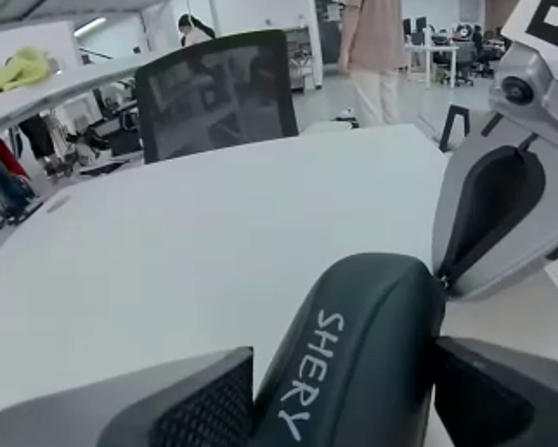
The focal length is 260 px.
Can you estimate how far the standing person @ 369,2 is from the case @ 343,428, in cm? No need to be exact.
176 centimetres
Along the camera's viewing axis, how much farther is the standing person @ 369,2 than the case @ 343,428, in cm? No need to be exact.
107 centimetres
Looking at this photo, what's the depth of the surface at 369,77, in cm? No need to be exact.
137 centimetres
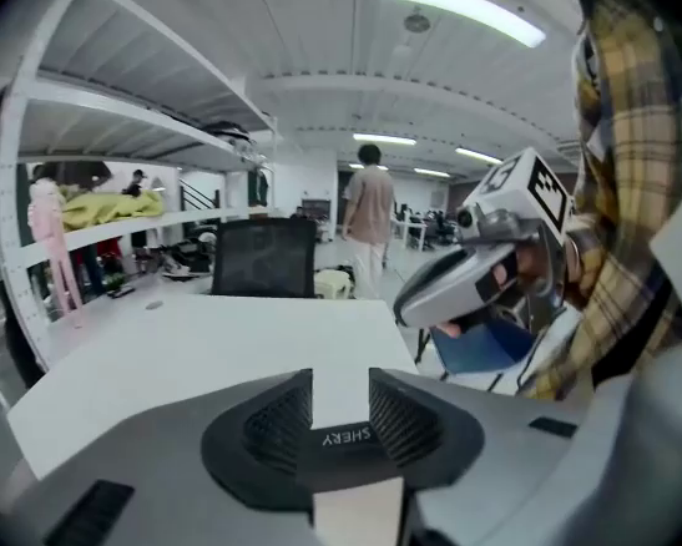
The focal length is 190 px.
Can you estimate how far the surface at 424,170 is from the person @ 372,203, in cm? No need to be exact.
464 centimetres
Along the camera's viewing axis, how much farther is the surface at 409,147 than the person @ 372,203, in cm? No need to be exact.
264 centimetres
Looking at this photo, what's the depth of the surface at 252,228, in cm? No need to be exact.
83 centimetres
